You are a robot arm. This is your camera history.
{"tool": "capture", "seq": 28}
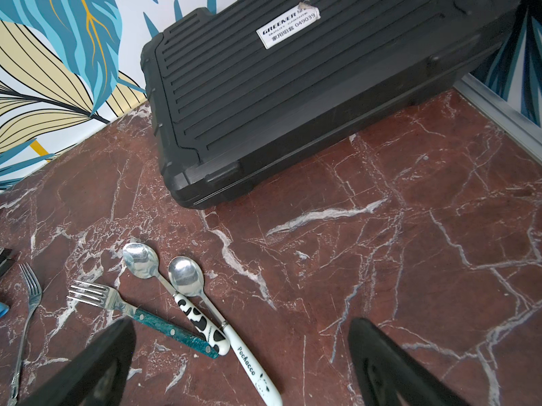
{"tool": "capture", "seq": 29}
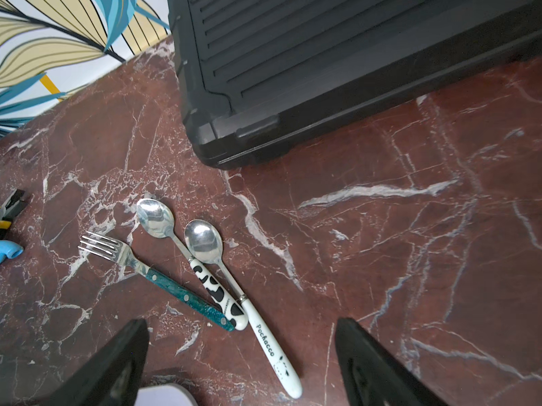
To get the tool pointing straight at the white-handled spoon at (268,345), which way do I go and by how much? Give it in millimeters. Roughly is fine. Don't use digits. right twenty-four millimetres, down one hundred five millimetres
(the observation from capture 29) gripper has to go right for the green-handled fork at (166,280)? no
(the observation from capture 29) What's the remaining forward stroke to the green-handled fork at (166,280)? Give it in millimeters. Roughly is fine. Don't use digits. one hundred twenty-five millimetres
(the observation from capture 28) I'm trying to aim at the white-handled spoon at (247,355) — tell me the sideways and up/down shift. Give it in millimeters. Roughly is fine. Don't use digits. right six millimetres, down one hundred thirty-five millimetres
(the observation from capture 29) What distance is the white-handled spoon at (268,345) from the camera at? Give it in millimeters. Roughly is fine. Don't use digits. one hundred ninety-seven millimetres
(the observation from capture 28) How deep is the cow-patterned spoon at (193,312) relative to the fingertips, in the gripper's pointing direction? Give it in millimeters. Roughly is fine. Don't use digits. one hundred ten millimetres
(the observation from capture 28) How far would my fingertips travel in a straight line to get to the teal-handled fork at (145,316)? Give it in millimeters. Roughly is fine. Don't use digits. two hundred twenty-three millimetres
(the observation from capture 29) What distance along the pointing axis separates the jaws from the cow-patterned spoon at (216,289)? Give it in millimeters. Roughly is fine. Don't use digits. one hundred two millimetres
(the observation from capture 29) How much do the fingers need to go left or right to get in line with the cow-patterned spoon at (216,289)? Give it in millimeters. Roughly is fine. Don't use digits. left twenty-five millimetres
